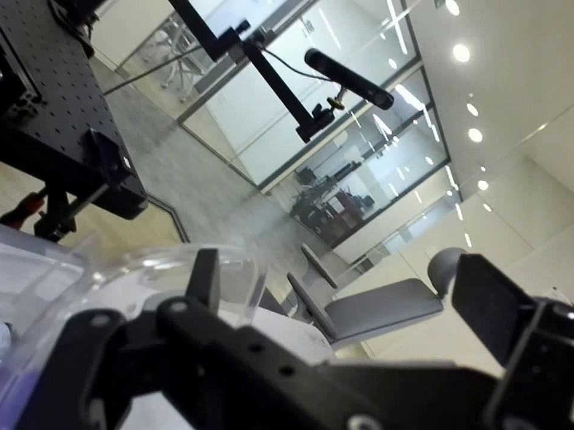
Operator: What's the camera's distance to point x=208, y=135?
Robot: Approximately 4.72m.
Operator: How far into the scene is point x=536, y=74, counting from the camera?
Robot: Approximately 3.47m.
Operator: Which is farther from the spot the photo was taken from, point x=406, y=146 or point x=170, y=122?
Robot: Point x=406, y=146.
Operator: distance from camera to point x=537, y=260?
Robot: Approximately 3.97m.
Operator: What's the length of the vector from point x=536, y=74 to point x=170, y=122?
Robot: Approximately 3.06m.
Operator: Of point x=237, y=164 and point x=165, y=184, which one is farther from the camera?
Robot: Point x=237, y=164.
